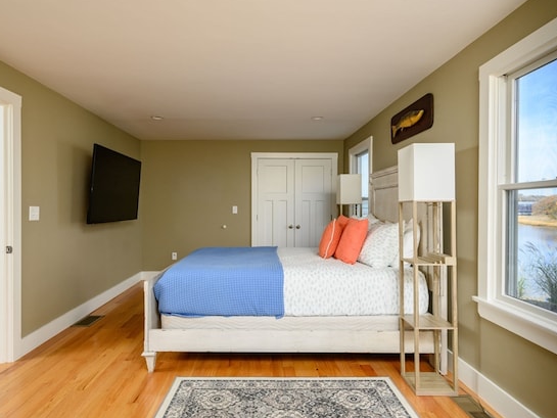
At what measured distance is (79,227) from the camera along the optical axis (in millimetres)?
3713

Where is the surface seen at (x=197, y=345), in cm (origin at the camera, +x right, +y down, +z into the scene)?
(-59, 100, 251)

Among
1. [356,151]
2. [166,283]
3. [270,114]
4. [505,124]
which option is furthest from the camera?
[356,151]

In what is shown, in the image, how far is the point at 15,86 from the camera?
2.72 metres

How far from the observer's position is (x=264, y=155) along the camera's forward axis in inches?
223

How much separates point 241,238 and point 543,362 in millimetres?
4380

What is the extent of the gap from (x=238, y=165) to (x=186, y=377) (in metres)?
3.77

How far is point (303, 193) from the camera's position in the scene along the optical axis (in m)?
5.72

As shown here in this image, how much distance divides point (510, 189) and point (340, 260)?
1406 mm

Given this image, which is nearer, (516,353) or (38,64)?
(516,353)

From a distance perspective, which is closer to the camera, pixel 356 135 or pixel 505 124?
pixel 505 124

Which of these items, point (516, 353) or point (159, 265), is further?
point (159, 265)

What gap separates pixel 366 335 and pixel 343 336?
0.16 m

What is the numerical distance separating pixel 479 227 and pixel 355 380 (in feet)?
4.28

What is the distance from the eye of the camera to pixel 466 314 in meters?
2.40

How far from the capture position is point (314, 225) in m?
5.74

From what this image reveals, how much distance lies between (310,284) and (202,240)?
341 cm

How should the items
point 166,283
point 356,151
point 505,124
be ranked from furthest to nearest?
point 356,151 → point 166,283 → point 505,124

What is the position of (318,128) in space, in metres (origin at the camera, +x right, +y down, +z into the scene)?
(0.54, -1.10, 4.78)

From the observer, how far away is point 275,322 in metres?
2.55

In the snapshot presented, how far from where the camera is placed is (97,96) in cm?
339

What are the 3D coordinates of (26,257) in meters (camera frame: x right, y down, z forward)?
(-2.10, 0.40, 2.83)

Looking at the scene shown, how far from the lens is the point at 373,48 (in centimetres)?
241
